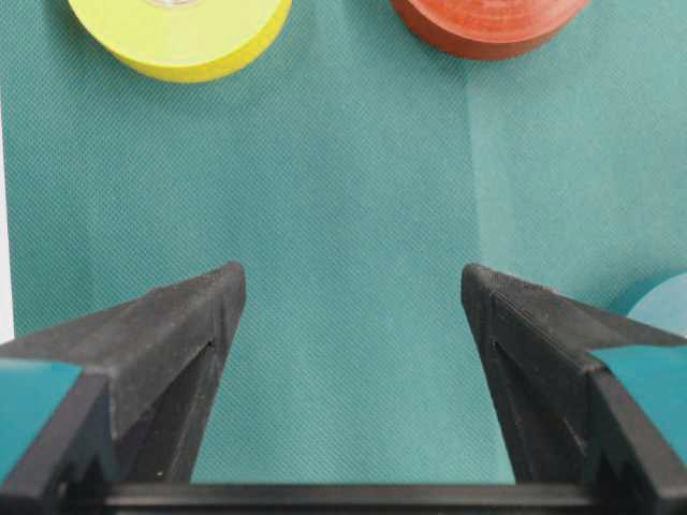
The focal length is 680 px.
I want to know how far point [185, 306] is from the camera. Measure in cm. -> 13.3cm
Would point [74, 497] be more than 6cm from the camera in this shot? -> yes
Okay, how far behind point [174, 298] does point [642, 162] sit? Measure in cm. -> 9.5cm
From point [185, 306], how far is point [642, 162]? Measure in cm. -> 17.1cm
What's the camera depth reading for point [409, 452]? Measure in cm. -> 22.7cm
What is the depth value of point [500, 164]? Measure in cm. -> 23.1cm
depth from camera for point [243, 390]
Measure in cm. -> 22.7cm
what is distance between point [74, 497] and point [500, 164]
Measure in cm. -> 18.5cm
